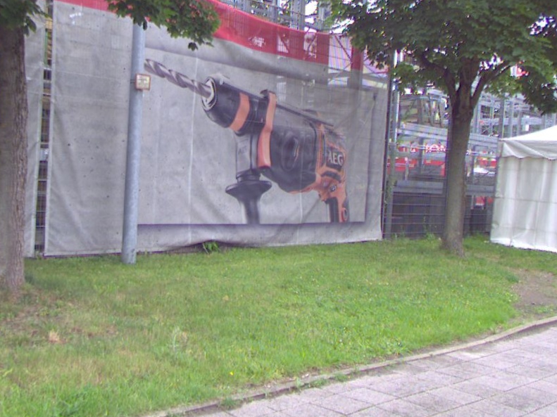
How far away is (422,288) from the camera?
9073 millimetres

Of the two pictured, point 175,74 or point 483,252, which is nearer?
point 175,74

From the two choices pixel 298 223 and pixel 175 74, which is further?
pixel 298 223

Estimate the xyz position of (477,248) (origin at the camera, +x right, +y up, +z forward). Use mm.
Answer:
(3972, -791, 14967)

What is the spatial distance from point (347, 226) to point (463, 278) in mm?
4217

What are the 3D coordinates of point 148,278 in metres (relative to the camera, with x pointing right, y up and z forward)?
(-1.52, -0.78, 8.01)

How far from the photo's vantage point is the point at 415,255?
38.6ft

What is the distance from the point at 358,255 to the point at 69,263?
4.82m

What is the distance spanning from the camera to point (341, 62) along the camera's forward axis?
13503 mm

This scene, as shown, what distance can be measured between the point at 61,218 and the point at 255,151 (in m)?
3.93

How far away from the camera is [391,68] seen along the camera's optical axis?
578 inches

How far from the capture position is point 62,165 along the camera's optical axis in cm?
918

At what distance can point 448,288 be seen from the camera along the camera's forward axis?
9.18 m

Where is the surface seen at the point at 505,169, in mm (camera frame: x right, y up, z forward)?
(4942, 844, 16404)

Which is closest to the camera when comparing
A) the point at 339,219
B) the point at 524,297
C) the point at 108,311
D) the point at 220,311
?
the point at 108,311

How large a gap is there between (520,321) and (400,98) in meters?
10.1

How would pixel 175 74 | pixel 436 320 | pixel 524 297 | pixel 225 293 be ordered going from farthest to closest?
pixel 175 74
pixel 524 297
pixel 225 293
pixel 436 320

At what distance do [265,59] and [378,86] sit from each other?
3363 millimetres

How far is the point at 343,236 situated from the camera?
13945 mm

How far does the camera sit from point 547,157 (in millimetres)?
15749

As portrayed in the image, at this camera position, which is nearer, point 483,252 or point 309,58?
point 309,58

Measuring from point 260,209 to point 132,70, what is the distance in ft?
12.2

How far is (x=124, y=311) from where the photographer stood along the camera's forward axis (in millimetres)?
6379
